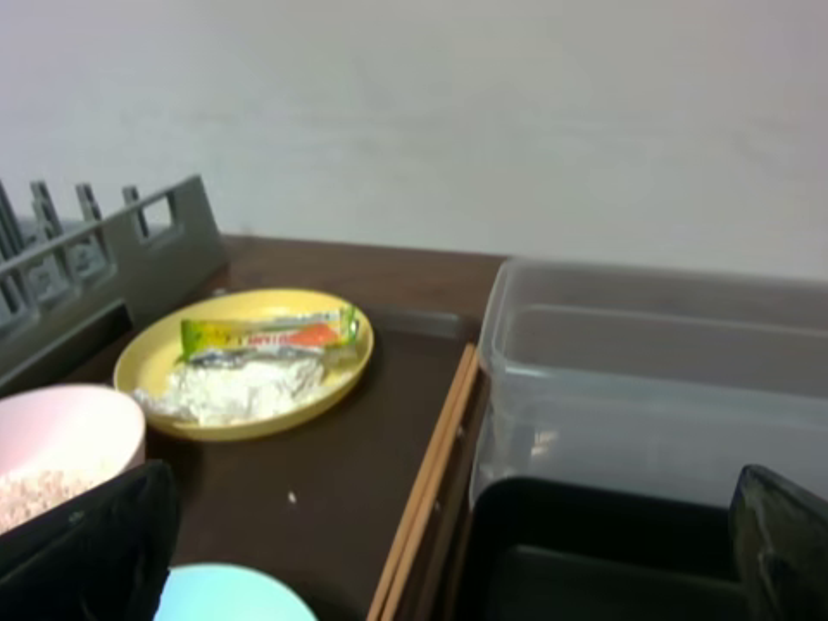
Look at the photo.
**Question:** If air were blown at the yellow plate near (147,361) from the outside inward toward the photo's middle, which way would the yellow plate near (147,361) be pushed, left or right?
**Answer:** right

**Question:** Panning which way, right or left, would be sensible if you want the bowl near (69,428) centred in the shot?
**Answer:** left

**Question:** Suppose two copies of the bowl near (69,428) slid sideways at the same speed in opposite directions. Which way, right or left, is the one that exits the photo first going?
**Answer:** left

